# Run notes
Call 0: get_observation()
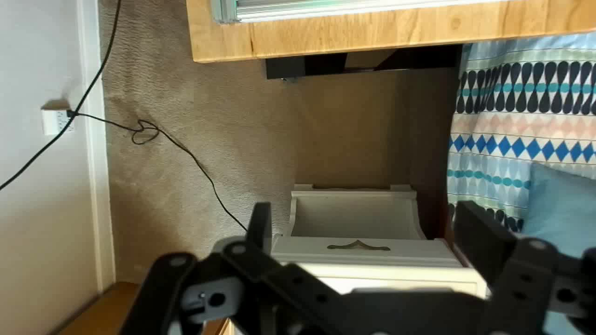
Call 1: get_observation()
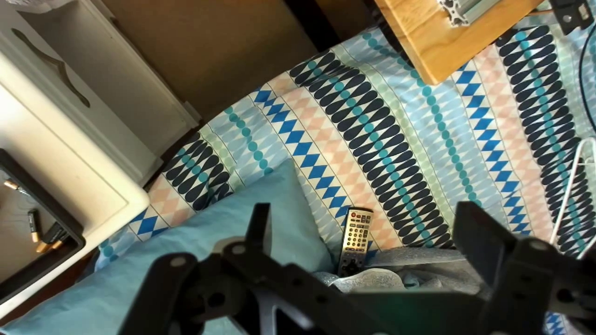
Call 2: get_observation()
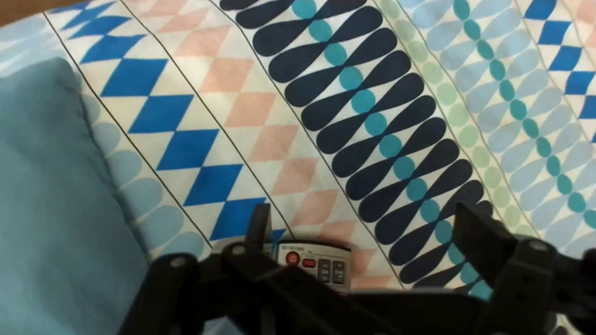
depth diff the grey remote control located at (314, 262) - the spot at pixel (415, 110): -33 millimetres.
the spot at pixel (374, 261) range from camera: 233 millimetres.
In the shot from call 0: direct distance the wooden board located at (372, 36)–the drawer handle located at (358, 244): 471 millimetres.
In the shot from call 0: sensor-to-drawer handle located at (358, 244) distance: 804 millimetres.
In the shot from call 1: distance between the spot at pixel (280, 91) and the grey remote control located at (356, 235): 311 millimetres.
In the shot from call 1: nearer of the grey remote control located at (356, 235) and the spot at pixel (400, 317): The spot at pixel (400, 317).
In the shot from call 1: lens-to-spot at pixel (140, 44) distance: 1065 millimetres.
